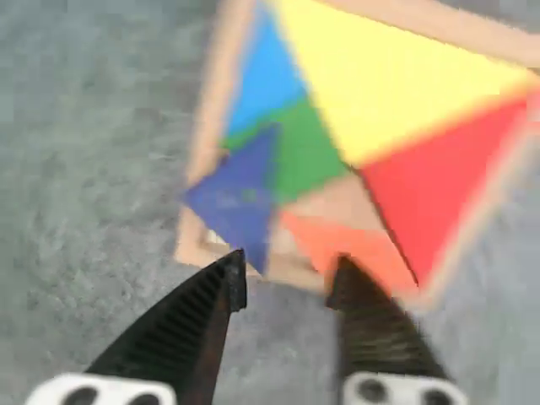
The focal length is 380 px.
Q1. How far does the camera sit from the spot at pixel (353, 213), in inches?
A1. Close to 6.4 in.

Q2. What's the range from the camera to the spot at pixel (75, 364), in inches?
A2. Around 8.3 in.

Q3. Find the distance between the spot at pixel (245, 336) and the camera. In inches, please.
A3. About 8.3 in from the camera.

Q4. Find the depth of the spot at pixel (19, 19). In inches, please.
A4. About 5.2 in.

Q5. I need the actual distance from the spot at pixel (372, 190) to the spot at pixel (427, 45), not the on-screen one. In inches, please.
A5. Roughly 2.2 in in a straight line.

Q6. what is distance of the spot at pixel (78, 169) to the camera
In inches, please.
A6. 6.3 in from the camera.

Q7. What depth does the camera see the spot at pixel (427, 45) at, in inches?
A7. About 5.2 in.

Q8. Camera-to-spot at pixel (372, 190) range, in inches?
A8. Roughly 6.2 in.

